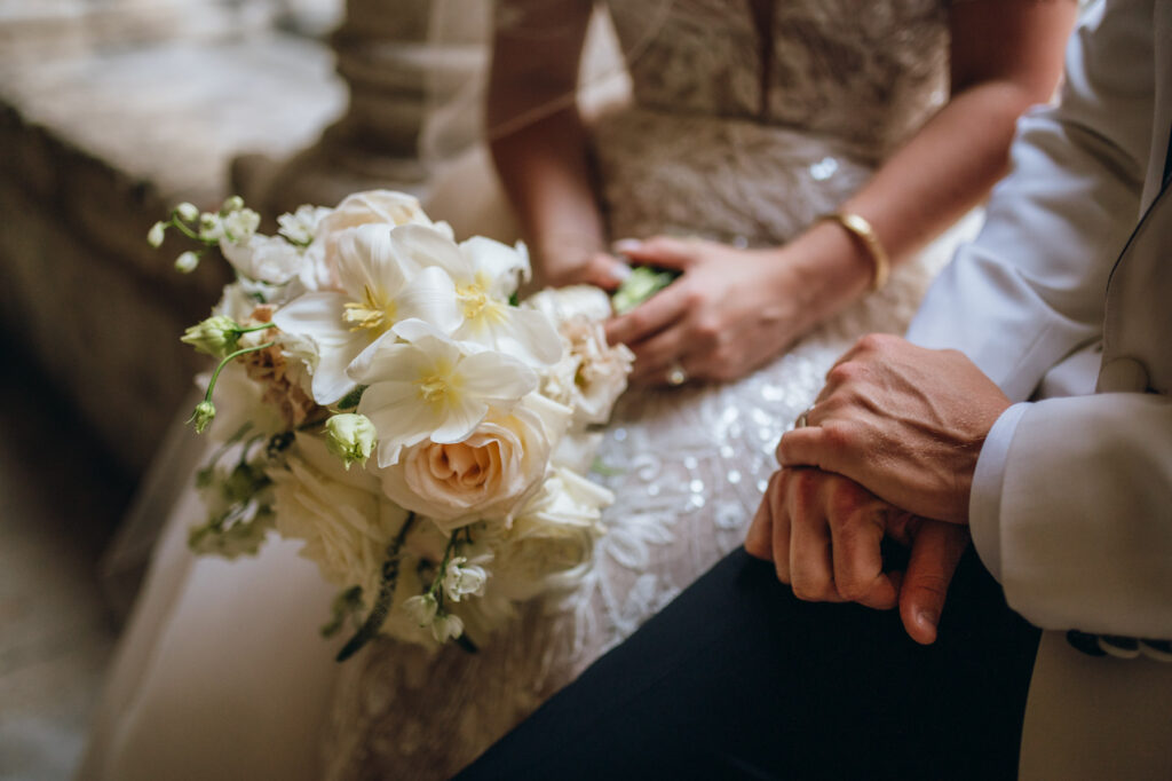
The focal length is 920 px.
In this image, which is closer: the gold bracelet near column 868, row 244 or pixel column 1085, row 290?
pixel column 1085, row 290

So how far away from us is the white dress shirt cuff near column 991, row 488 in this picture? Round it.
40 centimetres

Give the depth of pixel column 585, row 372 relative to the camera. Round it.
46 centimetres

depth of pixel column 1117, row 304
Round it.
42 centimetres

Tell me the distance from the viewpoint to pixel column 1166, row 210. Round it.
40 centimetres

